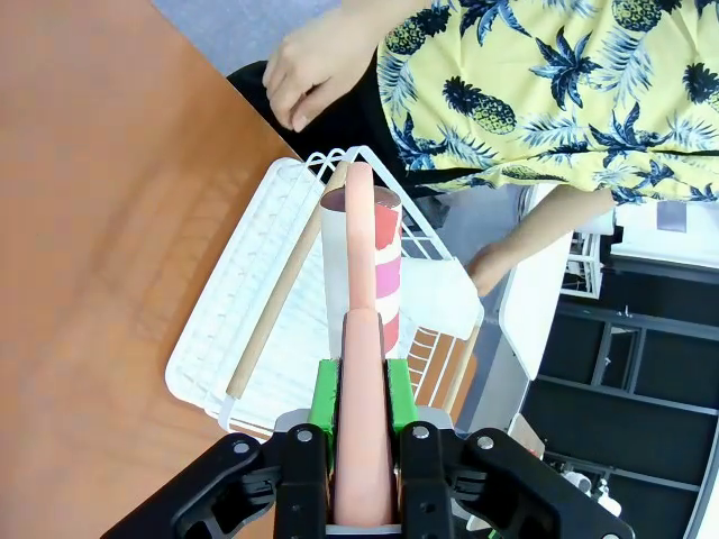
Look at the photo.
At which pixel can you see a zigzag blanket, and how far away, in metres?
I can't find the zigzag blanket in this picture.
Locate a handle and estimate the distance from the camera (metres).
x=365, y=450, 0.11 m
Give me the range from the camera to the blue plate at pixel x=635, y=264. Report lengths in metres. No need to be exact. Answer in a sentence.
I can't answer that: there isn't a blue plate in the photo.
